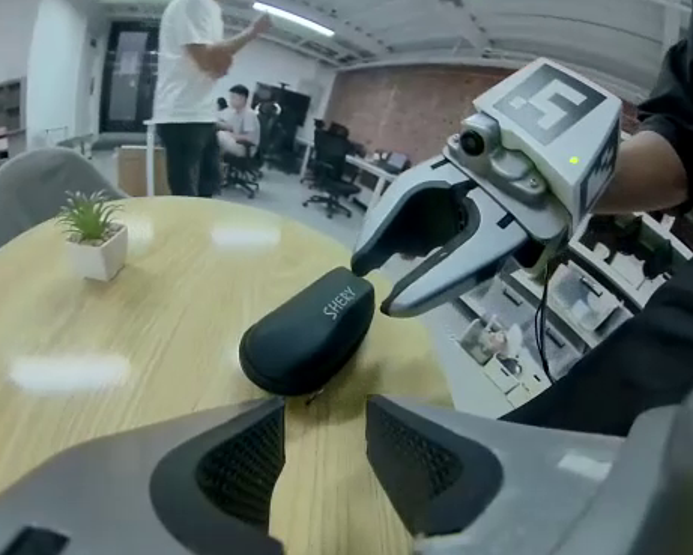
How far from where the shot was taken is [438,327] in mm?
1735

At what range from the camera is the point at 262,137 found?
96.06 inches

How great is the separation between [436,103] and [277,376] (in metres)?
3.931

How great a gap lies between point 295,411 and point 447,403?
16.3 centimetres

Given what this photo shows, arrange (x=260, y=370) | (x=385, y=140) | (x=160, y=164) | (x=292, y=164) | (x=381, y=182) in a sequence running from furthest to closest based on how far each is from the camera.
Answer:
(x=292, y=164) → (x=385, y=140) → (x=381, y=182) → (x=160, y=164) → (x=260, y=370)

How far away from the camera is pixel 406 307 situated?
0.143m

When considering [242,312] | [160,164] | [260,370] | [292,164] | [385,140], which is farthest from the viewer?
[292,164]

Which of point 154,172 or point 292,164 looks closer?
point 154,172

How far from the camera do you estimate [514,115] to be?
0.385 feet

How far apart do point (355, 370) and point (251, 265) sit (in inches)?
7.46

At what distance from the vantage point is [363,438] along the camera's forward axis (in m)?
0.163

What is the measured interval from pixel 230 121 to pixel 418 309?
3042mm

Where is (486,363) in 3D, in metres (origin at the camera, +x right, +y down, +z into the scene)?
(1.031, 0.623, 1.475)

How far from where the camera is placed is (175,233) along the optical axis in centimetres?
27.9

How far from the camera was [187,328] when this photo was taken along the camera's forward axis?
180mm

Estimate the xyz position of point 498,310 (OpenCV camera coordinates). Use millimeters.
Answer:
(1280, 273, 1721)

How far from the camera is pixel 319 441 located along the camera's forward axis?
150 mm

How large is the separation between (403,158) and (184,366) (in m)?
3.482

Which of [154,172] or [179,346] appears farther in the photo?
[154,172]

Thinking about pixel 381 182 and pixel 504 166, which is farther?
pixel 381 182

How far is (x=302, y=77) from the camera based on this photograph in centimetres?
412.8

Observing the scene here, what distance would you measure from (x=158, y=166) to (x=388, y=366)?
2.563m

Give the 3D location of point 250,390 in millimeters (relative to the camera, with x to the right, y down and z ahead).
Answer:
(-76, 90, 160)
